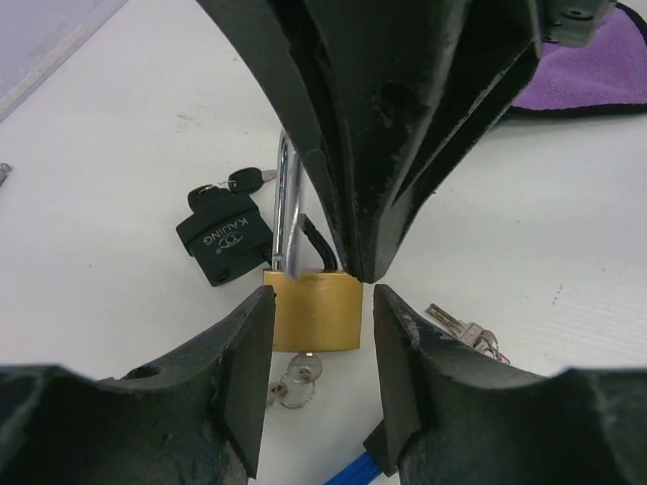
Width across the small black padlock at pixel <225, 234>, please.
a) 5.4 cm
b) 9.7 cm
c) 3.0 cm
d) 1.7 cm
a) 5.4 cm
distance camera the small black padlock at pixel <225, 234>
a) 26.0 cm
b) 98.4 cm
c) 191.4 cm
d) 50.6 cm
a) 26.0 cm
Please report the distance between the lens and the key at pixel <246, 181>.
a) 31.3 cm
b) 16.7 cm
a) 31.3 cm
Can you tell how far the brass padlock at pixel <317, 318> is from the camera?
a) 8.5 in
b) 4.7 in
a) 8.5 in
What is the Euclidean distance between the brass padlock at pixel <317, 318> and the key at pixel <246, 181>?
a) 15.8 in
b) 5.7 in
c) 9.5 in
b) 5.7 in
